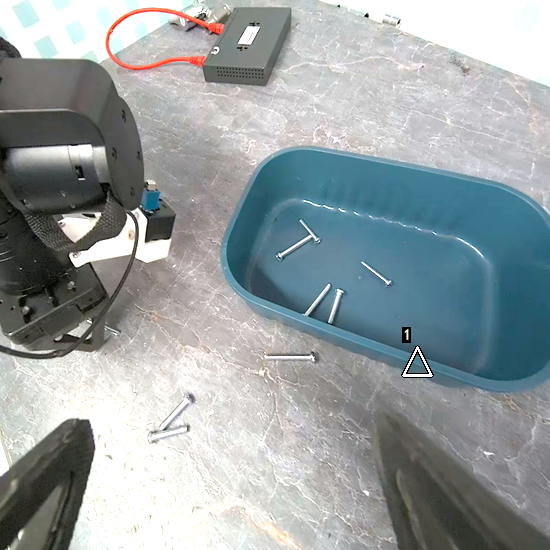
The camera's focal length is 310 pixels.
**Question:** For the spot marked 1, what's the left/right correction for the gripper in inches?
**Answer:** 4.8 inches right.

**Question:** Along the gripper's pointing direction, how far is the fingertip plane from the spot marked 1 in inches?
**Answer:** 3.7 inches.

